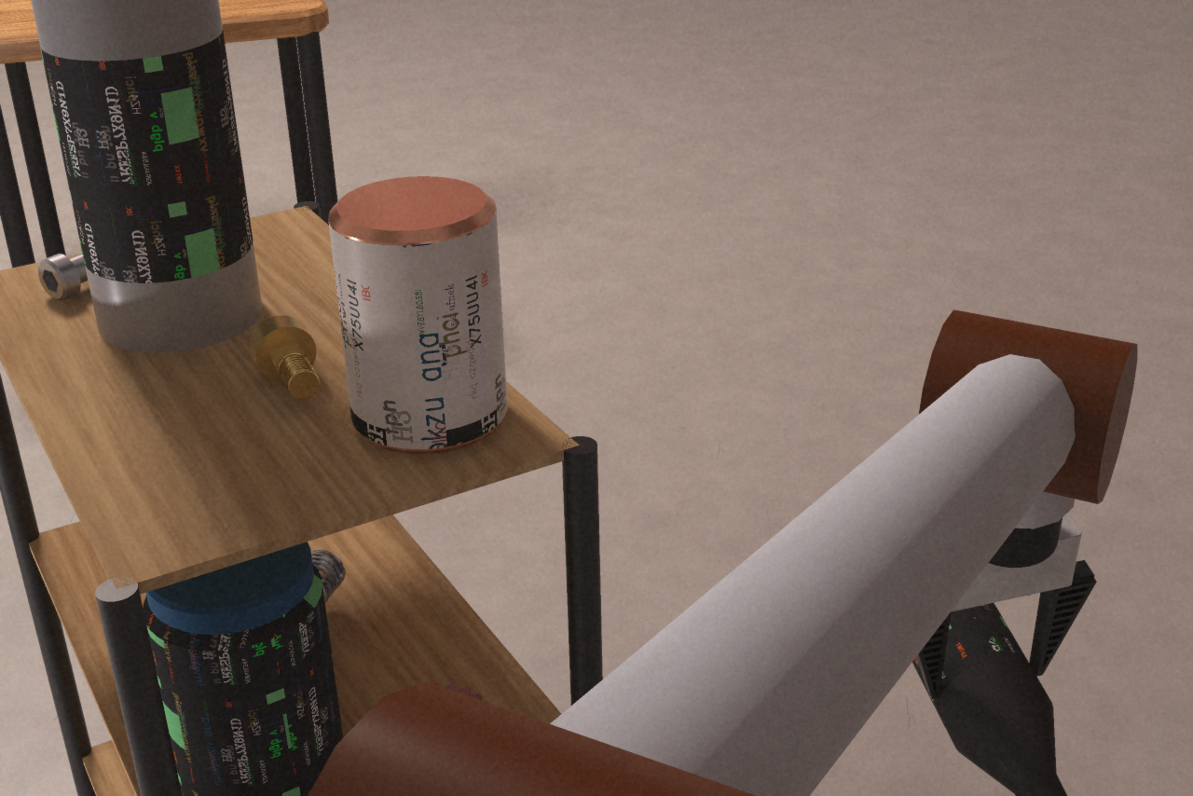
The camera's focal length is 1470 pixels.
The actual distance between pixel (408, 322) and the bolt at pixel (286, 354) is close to 10.5cm.
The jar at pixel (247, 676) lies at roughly 67.7cm from the camera.
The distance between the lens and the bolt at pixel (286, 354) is 71.6cm.
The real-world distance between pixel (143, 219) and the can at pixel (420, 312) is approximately 18.7cm.
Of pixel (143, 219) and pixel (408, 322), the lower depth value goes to pixel (408, 322).
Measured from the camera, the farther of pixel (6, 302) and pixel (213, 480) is pixel (6, 302).
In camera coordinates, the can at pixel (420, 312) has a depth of 63.5cm.
